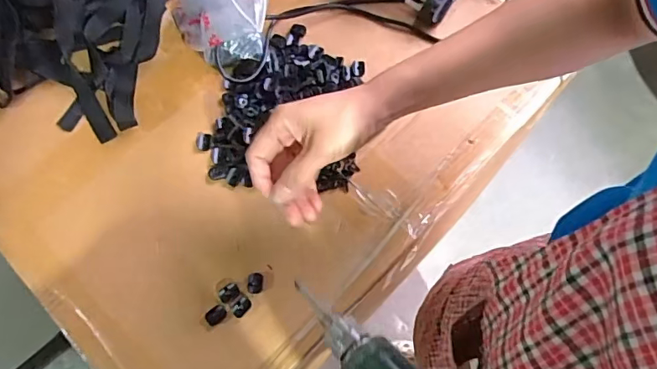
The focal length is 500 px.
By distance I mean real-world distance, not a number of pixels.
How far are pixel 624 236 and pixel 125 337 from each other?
1.414 ft

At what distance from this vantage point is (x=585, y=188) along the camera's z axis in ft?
4.619

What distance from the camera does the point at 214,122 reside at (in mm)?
552

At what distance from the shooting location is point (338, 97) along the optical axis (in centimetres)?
40.7

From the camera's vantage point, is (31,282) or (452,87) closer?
(452,87)

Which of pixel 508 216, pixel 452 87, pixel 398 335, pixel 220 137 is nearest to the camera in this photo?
pixel 452 87

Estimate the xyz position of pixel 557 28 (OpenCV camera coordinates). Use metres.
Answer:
(0.176, -0.120, 0.384)

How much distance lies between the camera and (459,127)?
535 mm

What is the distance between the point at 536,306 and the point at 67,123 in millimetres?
505

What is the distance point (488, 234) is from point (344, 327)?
3.716ft

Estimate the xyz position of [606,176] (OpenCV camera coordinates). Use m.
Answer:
(0.795, -0.023, 1.429)

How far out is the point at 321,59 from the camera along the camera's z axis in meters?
0.563

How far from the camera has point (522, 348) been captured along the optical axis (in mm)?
272

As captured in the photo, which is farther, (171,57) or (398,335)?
(398,335)

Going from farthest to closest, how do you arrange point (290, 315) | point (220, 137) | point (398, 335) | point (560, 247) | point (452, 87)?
point (398, 335)
point (220, 137)
point (290, 315)
point (452, 87)
point (560, 247)

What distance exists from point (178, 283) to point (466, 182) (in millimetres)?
311

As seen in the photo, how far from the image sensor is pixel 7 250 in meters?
0.493

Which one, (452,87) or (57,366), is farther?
(57,366)

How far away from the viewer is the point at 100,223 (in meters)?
0.505

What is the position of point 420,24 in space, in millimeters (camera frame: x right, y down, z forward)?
(107, -186, 583)

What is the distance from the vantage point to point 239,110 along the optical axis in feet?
1.787

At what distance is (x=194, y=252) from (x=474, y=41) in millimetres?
329

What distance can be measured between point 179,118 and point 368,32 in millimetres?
238
